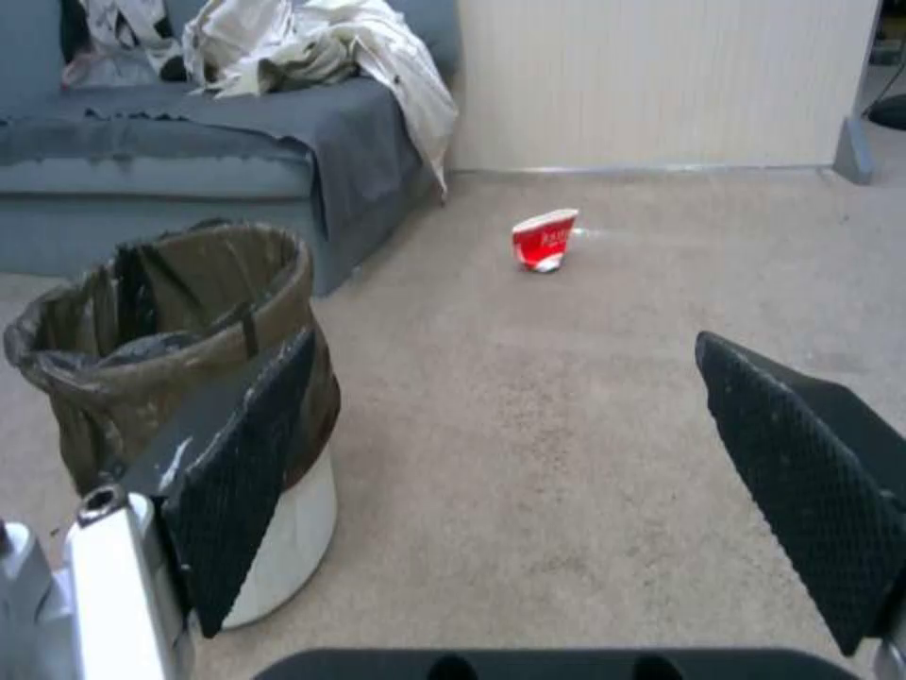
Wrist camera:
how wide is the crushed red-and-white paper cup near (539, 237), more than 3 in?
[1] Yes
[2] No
[1] Yes

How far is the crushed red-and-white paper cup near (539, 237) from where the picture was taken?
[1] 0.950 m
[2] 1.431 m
[1] 0.950 m

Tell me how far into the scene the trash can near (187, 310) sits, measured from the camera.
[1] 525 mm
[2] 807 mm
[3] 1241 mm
[1] 525 mm

